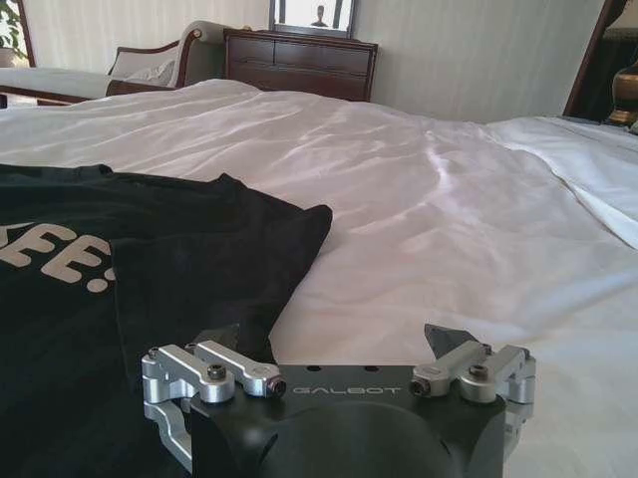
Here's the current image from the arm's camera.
Query: Checking: how far is pixel (189,166) from my camera right now?
Result: Roughly 1.8 ft
Query: Report the point-to-point distance between pixel (575,59) and pixel (76,391).
Result: Roughly 11.9 ft
Query: Which is farther from the spot the photo was taken from, pixel (76,391) or pixel (321,47)?
Result: Pixel (321,47)
